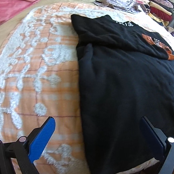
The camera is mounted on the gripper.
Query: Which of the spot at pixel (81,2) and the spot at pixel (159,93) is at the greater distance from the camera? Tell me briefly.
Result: Farther: the spot at pixel (81,2)
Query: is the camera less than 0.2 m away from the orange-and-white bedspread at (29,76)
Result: yes
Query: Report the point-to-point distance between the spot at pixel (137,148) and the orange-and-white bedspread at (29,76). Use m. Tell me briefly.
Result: About 0.20 m.
